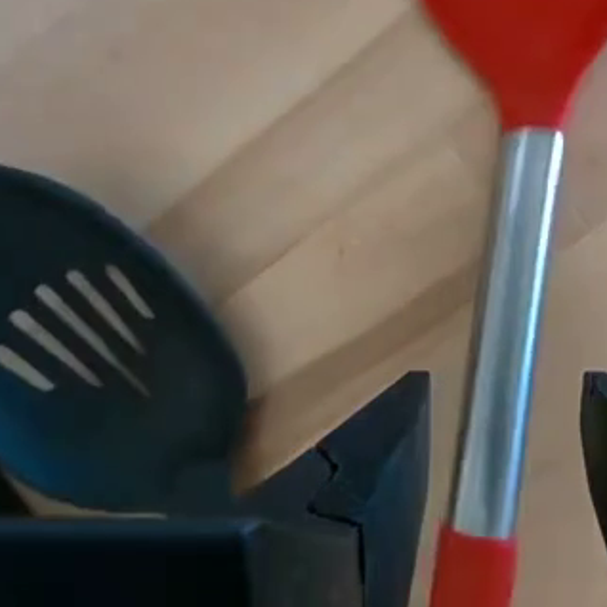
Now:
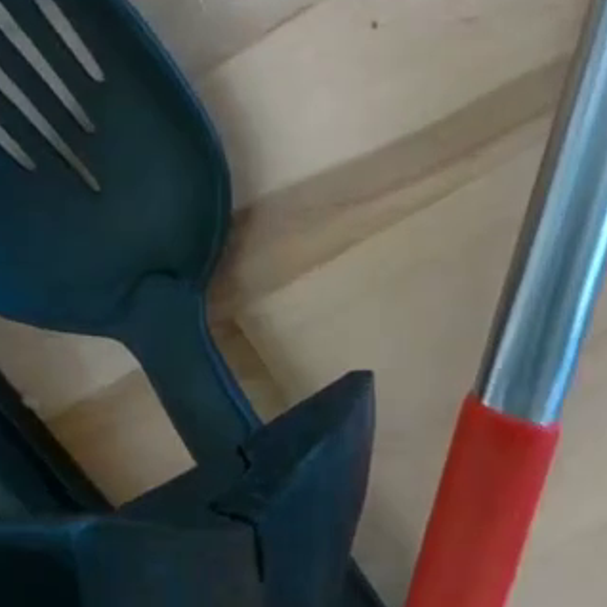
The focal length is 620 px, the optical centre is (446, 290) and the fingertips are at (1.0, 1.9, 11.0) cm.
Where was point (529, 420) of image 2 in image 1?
[492, 536]
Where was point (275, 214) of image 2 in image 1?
[283, 397]
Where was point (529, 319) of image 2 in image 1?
[481, 446]
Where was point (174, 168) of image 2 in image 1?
[203, 373]
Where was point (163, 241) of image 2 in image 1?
[196, 429]
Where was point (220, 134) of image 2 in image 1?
[235, 343]
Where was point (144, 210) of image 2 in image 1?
[181, 407]
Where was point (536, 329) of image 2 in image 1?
[487, 452]
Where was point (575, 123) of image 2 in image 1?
[491, 296]
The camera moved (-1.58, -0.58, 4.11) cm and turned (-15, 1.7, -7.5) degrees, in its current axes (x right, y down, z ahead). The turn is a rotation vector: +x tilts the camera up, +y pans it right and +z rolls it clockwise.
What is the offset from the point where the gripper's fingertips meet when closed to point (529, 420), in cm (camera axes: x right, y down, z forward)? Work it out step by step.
Same point in image 1: (492, 536)
Lens distortion: small
With the camera's turn undone = (492, 536) rotated by (15, -1.7, 7.5) degrees = (451, 365)
Parallax in x = 451 - 529 = -78 px
Pixels from centre = 451 - 446 = 5 px
Depth = (focal length * move right - pixels from centre * move ahead) / parallax = (620 * (-1.58) - 5 * 4.11) / (-78) = (-979.6 - 20.55) / (-78) = -1000.15 / (-78) = 12.8 cm
Right of the camera = (x - centre x) * depth / focal length = (529 - 446) * 12.8 / 620 = 1.7 cm
Down from the camera = (y - centre y) * depth / focal length = (420 - 290) * 12.8 / 620 = 2.7 cm
Offset = (right, down, depth) - fingertips = (1.7, 2.7, 12.8) - (1.0, 1.9, 11.0) = (0.7, 0.8, 1.8) cm
Would the fingertips close on that exact spot? maybe
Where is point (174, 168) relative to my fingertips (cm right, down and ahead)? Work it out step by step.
Same point in image 1: (203, 373)
Lens distortion: small
With the camera's turn undone = (203, 373) rotated by (15, -1.7, 7.5) degrees = (182, 176)
Parallax in x = 182 - 174 = 8 px, too small to triangulate
Estimated depth ~ 12.4 cm
Right of the camera = (x - centre x) * depth / focal length = (174 - 446) * 12.4 / 620 = -5.4 cm
Down from the camera = (y - centre y) * depth / focal length = (168 - 290) * 12.4 / 620 = -2.4 cm
Offset = (right, down, depth) - fingertips = (-5.4, -2.4, 12.4) - (1.0, 1.9, 11.0) = (-6.4, -4.3, 1.4) cm
Would the fingertips close on that exact spot? no
